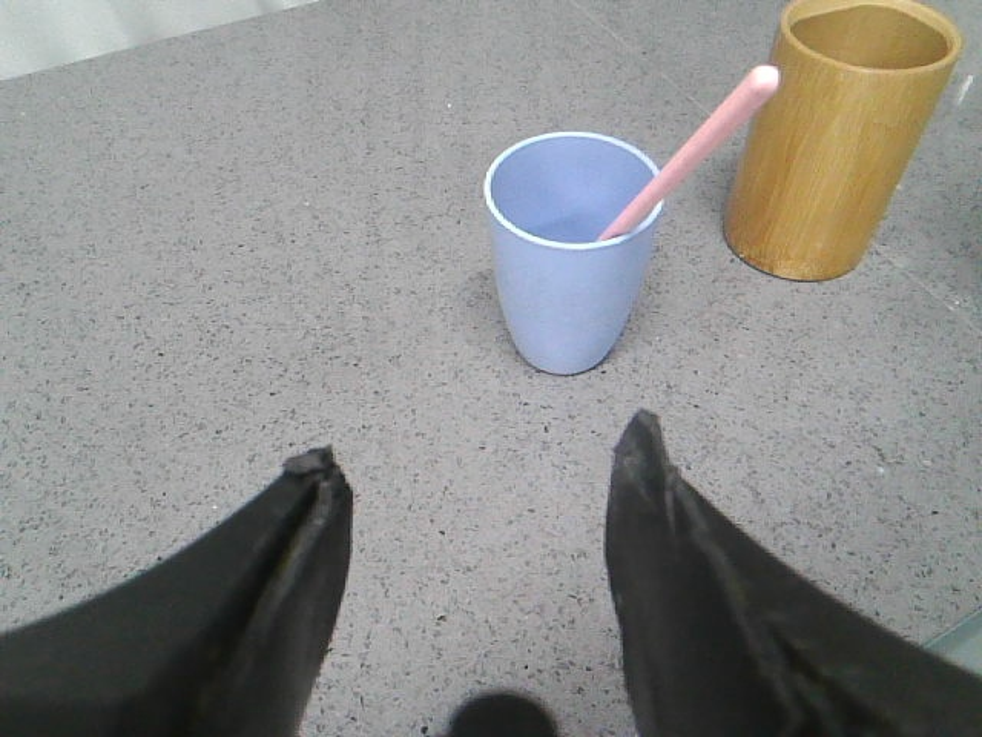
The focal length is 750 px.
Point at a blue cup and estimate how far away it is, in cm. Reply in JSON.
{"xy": [557, 188], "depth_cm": 36.8}
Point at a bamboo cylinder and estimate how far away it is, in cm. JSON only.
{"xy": [830, 152], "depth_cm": 36.7}
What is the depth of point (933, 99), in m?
0.350
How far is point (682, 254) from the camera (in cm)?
44.7
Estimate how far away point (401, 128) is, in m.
0.538
